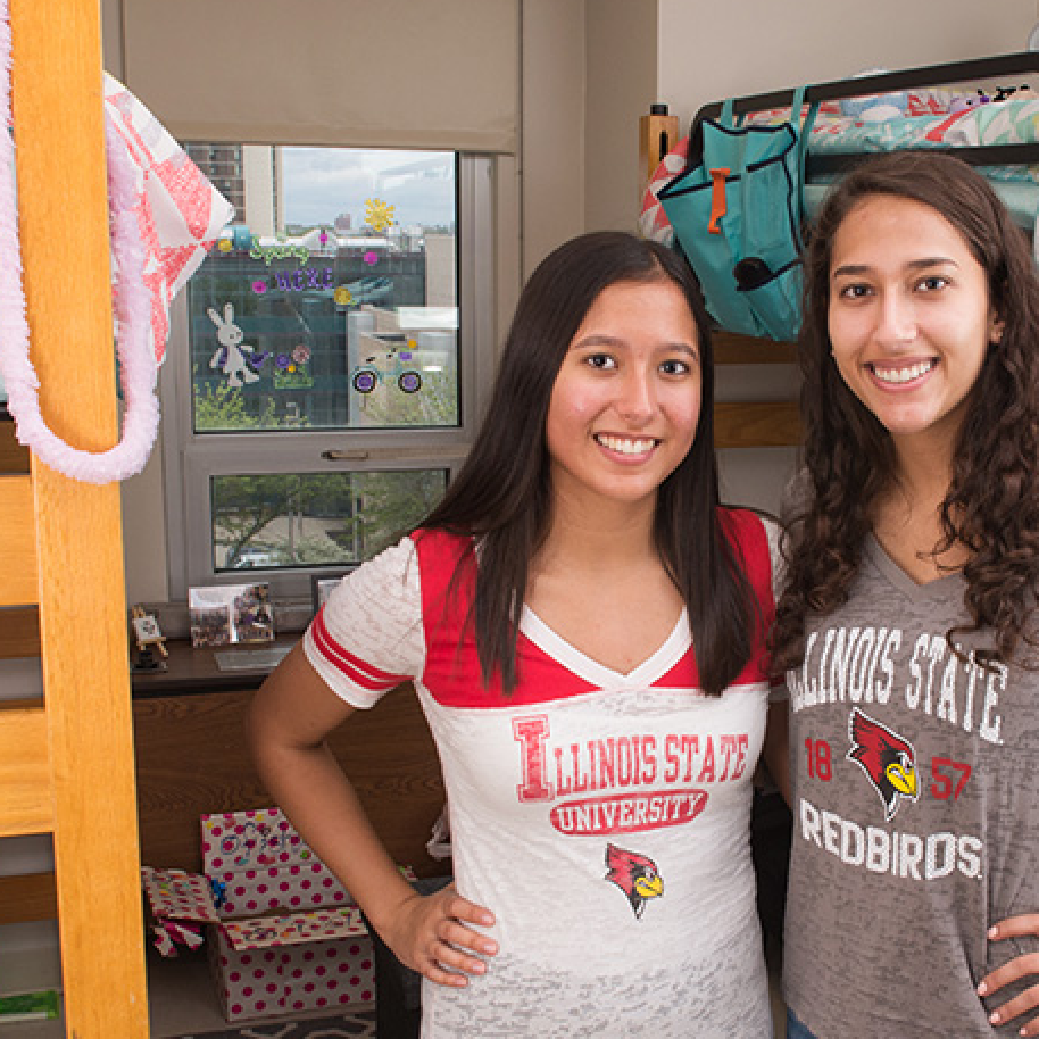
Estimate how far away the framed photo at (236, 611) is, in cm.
373.0
